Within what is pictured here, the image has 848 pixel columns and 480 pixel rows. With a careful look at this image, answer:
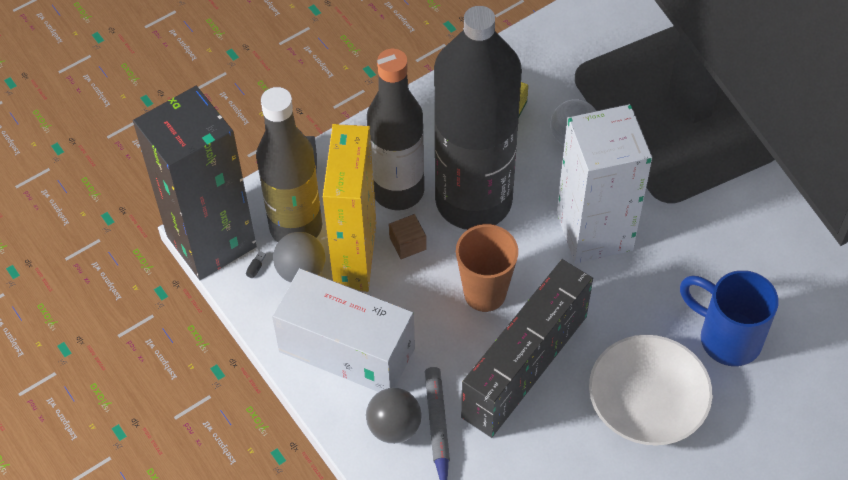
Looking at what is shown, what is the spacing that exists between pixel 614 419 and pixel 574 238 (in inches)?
8.14

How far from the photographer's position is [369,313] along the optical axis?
153.1 cm

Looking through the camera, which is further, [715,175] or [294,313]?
[715,175]

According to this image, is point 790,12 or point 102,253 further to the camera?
point 102,253

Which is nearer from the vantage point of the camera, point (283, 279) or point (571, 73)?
point (283, 279)

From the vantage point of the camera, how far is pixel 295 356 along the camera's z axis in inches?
62.56

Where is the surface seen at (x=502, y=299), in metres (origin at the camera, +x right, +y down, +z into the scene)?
(0.084, 0.064, 1.611)

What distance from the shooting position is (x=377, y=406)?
1.506 metres

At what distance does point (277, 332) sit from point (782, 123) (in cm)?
55.9

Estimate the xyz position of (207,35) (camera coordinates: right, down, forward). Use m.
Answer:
(-0.398, -0.376, 2.761)

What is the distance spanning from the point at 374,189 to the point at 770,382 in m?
0.479

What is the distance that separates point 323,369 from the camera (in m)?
1.585

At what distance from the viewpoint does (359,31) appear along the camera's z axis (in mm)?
2762

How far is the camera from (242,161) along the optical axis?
2.610m

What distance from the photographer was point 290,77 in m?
2.707

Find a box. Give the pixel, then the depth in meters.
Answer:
(525,348), 1.502 meters

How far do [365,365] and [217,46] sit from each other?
52.97 inches

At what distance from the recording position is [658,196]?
1689mm
